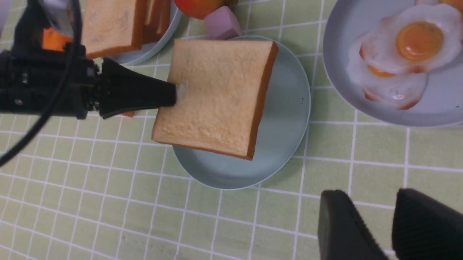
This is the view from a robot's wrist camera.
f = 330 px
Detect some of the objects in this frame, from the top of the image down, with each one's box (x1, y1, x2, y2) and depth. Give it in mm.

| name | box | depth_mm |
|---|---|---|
| gray plate | [323, 0, 463, 127] | 300 |
| gray plate | [110, 0, 183, 66] | 490 |
| fried egg | [360, 4, 463, 74] | 301 |
| pink block | [204, 6, 242, 40] | 399 |
| fried egg | [347, 34, 428, 110] | 313 |
| gray plate | [174, 43, 311, 190] | 369 |

